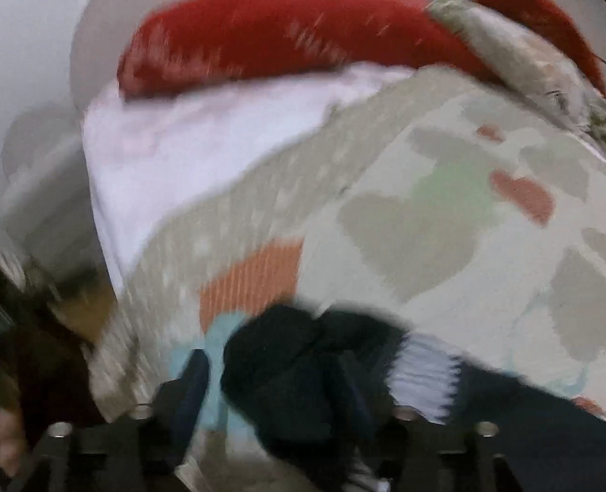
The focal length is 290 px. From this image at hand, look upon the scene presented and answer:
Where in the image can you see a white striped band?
(422, 379)

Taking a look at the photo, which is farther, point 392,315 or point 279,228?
point 279,228

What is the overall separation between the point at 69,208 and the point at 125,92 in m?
0.50

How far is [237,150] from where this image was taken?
0.37 meters

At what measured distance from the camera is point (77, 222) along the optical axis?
2.790ft

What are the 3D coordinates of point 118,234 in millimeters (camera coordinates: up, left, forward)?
(18, 203, 276)

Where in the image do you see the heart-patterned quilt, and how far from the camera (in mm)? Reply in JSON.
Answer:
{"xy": [440, 237], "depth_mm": 234}

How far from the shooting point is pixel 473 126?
0.36 meters

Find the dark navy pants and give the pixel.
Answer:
(299, 370)

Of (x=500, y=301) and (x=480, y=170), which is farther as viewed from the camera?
(x=480, y=170)

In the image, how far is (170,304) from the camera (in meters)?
0.21

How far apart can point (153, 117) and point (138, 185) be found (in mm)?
329

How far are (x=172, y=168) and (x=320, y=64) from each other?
407 millimetres

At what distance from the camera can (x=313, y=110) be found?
0.42m

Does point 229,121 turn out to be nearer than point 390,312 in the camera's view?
No

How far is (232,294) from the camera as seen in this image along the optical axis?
210 mm

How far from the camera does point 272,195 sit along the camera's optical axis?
29.0cm

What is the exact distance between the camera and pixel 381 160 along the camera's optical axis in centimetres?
31.3

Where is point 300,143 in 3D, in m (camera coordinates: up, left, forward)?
(0.126, 0.001, 0.341)

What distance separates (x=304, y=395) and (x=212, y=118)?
486mm
